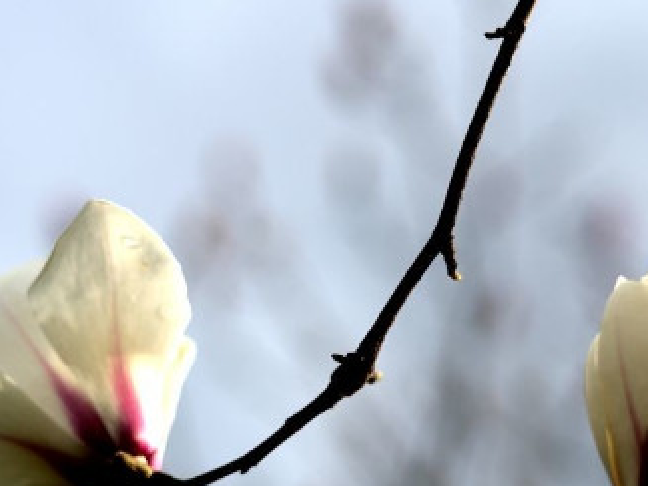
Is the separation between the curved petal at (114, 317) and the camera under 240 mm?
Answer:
no
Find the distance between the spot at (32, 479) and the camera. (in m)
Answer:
approximately 0.590 m
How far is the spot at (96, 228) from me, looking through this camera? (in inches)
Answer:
approximately 22.2 in
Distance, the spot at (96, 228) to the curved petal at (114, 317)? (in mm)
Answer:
approximately 25 mm
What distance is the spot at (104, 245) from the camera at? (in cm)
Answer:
approximately 56.6 cm
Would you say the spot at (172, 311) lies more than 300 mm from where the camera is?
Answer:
yes
